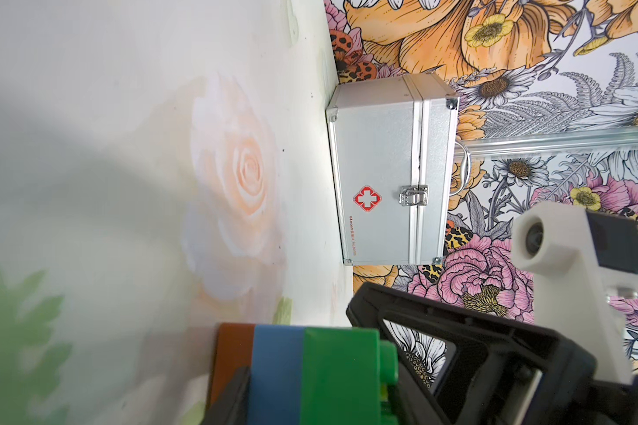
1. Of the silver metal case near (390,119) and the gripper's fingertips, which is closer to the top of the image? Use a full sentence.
The silver metal case near (390,119) is closer to the top edge than the gripper's fingertips.
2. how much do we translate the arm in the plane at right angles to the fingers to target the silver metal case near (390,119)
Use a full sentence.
Centering the claw on the silver metal case means moving it 3.4 in right and 0.9 in up.
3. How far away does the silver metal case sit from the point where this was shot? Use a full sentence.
Along the camera's viewing axis, the silver metal case is 14.6 in out.
